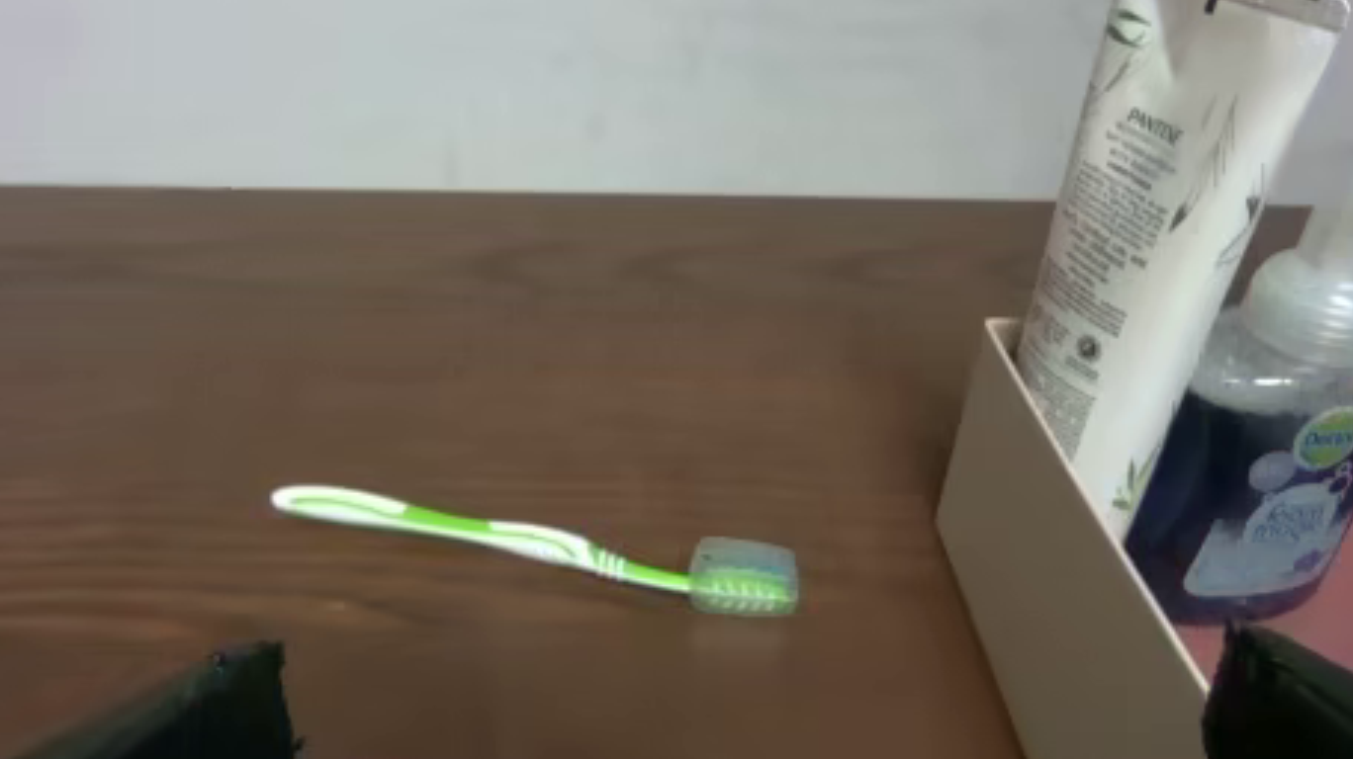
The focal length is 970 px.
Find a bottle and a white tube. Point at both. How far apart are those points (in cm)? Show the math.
Bottle: pixel (1307, 380), depth ≈ 28.2 cm
White tube: pixel (1220, 34), depth ≈ 23.6 cm
Gap in the image plane ≈ 10.0 cm
Depth gap = 28.2 − 23.6 = 4.6 cm
Distance = √(gap in the image plane² + depth gap²) = √(10.0² + 4.6²) = 11.0 cm
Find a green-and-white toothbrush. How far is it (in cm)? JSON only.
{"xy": [740, 582], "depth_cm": 31.9}
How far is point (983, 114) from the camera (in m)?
0.618
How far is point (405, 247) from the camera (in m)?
0.530
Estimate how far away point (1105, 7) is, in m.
0.589
